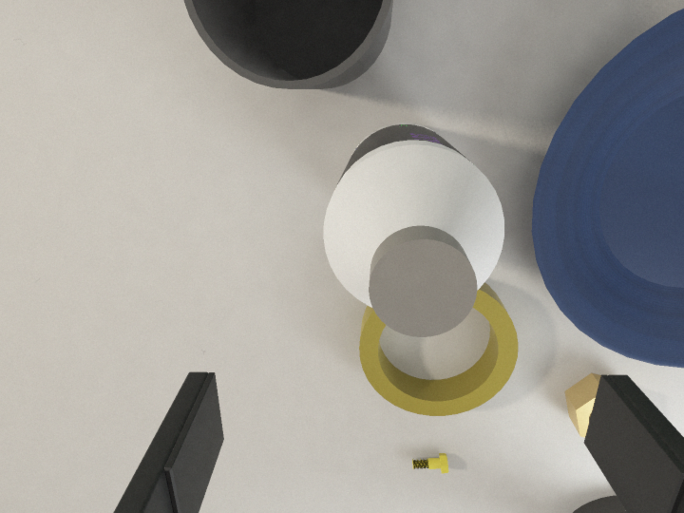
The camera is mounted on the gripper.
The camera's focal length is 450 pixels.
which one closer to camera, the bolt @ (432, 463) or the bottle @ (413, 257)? The bottle.
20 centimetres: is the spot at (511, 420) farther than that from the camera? Yes.
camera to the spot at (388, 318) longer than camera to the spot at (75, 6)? No.
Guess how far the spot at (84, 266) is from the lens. Around 32 centimetres.
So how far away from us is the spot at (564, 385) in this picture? Around 32 centimetres.
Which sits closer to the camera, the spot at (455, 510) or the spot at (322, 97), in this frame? The spot at (322, 97).
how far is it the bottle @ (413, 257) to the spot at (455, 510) Around 33 centimetres.
